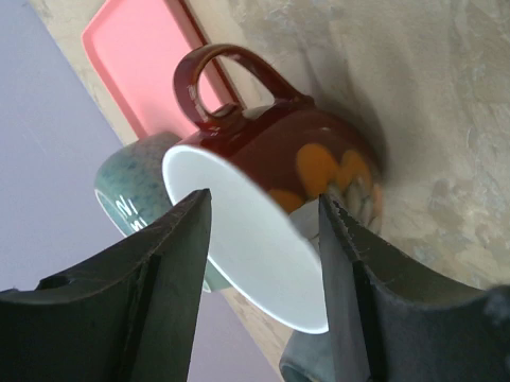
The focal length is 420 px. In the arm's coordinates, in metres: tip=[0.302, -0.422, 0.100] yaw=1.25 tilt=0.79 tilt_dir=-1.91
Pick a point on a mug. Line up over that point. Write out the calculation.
Mug: pixel (295, 151)
Spot straight below the gripper: (397, 90)
Gap right in the picture ≈ -0.015 m
Gap up in the picture ≈ -0.012 m
Picture right, in the arm's axes = (cos(yaw), sin(yaw)) = (cos(1.25), sin(1.25)) = (0.315, 0.949)
Picture up, in the arm's axes = (-sin(yaw), cos(yaw)) = (-0.949, 0.315)
Move = gap right × picture right + gap up × picture up = -0.015 × (0.315, 0.949) + (-0.012) × (-0.949, 0.315) = (0.007, -0.018) m
New position = tip + move = (0.302, -0.422) + (0.007, -0.018) = (0.309, -0.440) m
Length of the move = √(0.007² + (-0.018)²) = 0.019 m
Lined up before moving (within 0.02 m)? 0.019 < 0.02, so yes
